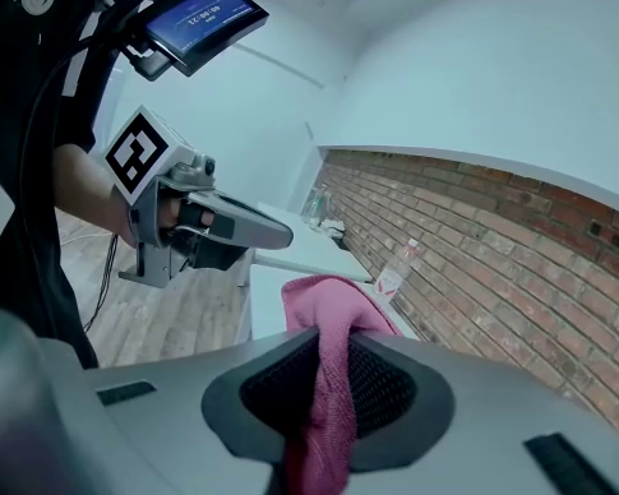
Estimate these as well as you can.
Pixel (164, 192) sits 17 centimetres from the camera.
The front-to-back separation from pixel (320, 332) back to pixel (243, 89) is 163 centimetres.
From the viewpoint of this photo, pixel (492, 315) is 43 centimetres away.
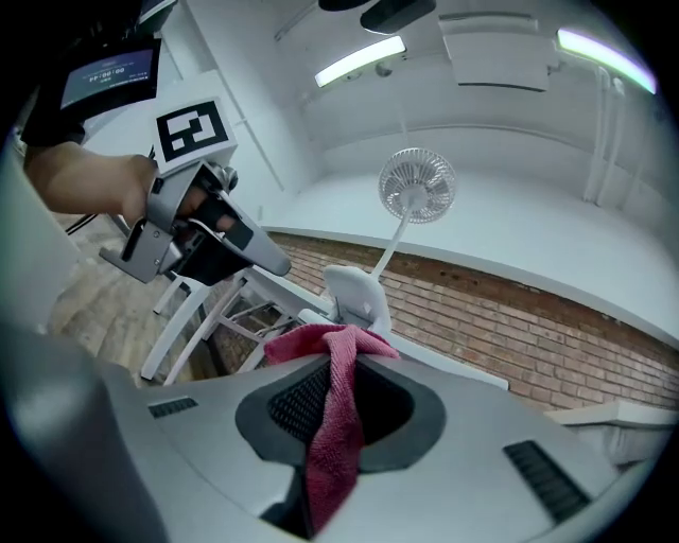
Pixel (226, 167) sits 13 centimetres from the camera.
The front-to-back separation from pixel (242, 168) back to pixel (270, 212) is 51 centimetres.
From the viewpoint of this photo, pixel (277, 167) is 212 centimetres away.
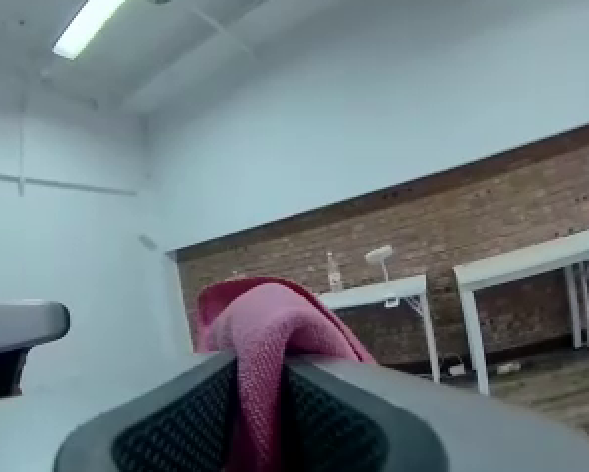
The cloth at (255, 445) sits 9 centimetres from the camera.
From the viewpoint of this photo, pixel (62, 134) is 229 centimetres away.
